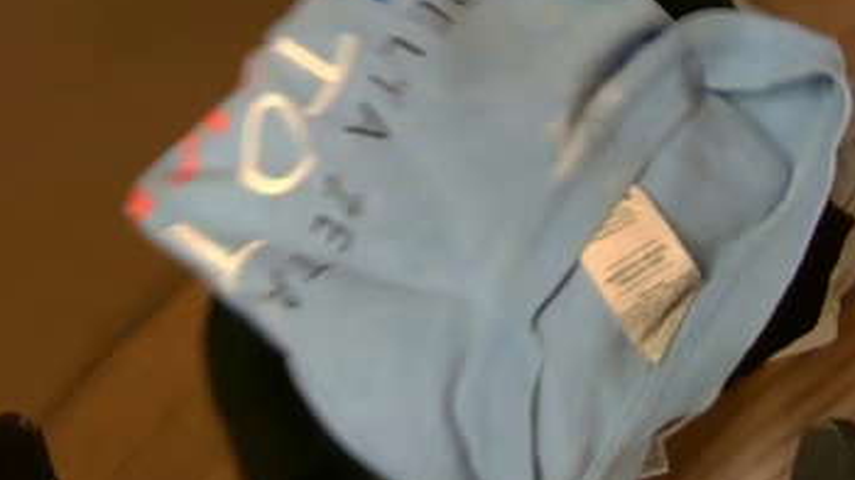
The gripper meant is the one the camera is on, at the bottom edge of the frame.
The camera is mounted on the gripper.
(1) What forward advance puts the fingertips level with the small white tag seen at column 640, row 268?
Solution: Estimated 12.2 centimetres.
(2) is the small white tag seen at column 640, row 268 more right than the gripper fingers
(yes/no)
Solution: yes
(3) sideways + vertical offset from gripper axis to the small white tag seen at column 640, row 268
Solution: Go 6.2 centimetres to the right and 4.8 centimetres down.
